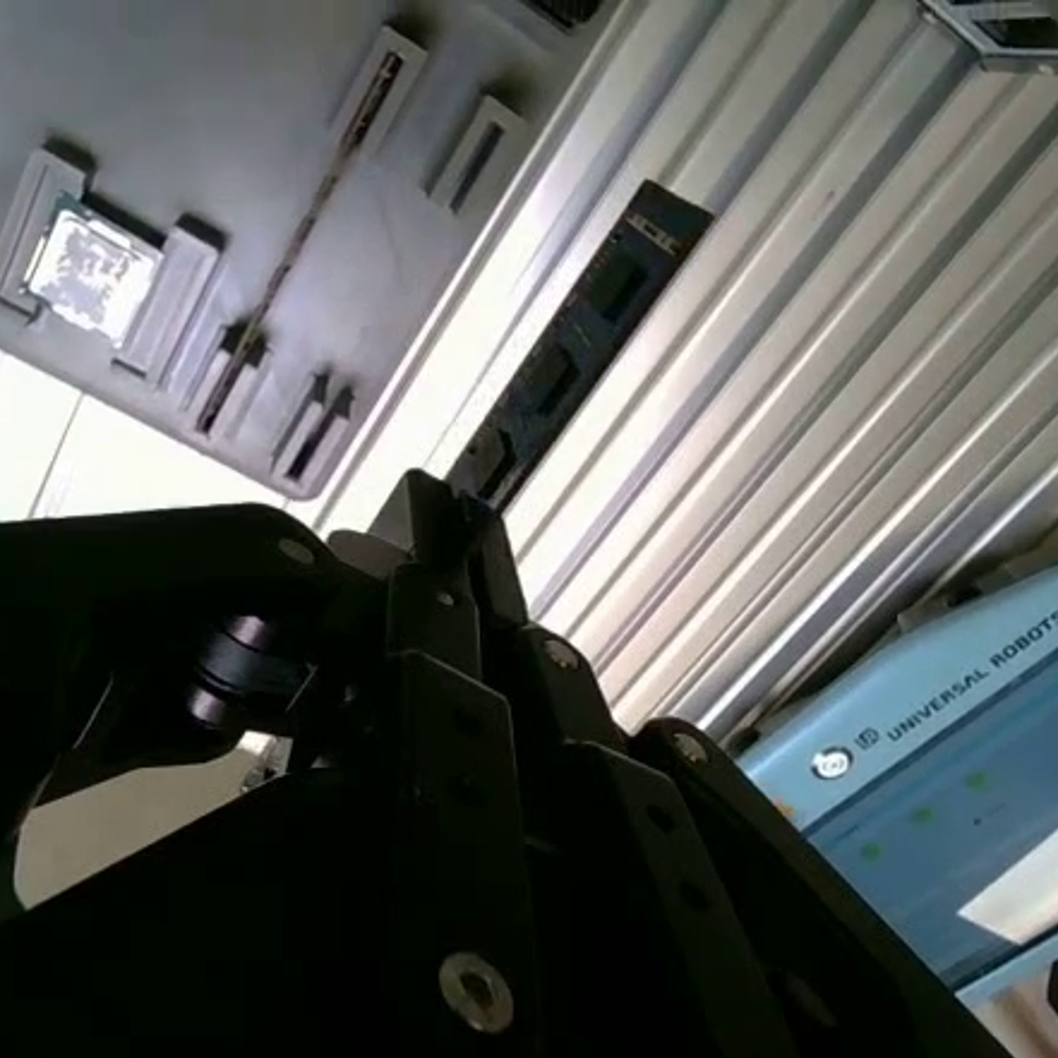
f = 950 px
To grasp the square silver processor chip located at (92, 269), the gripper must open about 3.6 cm.
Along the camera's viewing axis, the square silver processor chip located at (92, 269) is 31.3 cm out.
